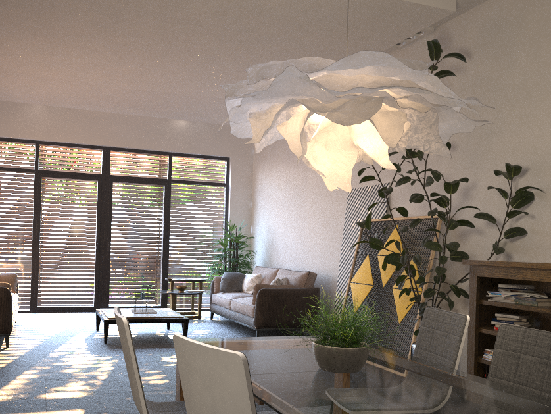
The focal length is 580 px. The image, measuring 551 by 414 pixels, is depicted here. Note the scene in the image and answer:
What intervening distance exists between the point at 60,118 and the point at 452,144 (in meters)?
6.81

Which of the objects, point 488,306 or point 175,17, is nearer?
point 488,306

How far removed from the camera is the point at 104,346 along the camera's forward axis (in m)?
6.68

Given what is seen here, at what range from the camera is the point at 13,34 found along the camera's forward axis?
6321 millimetres

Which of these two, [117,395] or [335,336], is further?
[117,395]

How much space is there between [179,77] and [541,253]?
5001 mm

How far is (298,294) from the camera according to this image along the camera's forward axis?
7730 millimetres

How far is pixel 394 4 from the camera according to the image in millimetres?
5359

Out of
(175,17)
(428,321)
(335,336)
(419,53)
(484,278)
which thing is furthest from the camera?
(419,53)

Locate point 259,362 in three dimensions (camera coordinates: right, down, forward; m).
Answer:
(-0.07, 0.67, 2.49)

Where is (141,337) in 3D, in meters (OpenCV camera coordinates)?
(-1.75, 1.70, 7.45)

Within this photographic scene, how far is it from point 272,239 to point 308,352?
287 inches

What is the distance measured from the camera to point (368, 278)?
6.70 m

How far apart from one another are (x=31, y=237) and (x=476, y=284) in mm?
7645

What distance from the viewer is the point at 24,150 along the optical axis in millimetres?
9828

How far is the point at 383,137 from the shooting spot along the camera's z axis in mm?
2187

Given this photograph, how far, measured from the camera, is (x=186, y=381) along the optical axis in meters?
1.88

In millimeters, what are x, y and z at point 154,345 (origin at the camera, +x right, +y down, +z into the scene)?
(-1447, 1662, 6849)

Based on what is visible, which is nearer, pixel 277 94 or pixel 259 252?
pixel 277 94

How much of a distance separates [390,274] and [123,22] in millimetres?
3799

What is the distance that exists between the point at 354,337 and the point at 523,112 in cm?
349

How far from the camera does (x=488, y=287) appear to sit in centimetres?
490

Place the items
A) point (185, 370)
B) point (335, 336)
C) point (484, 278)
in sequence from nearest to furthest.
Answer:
1. point (185, 370)
2. point (335, 336)
3. point (484, 278)
